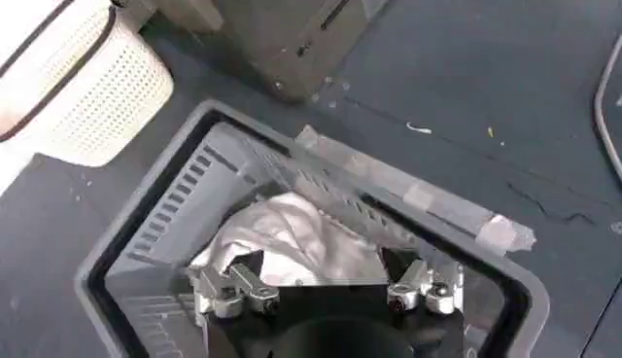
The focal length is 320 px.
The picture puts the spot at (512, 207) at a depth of 46.3 centimetres.
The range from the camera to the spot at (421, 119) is 56.7 centimetres.
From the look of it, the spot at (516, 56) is 53.5 centimetres from the camera.
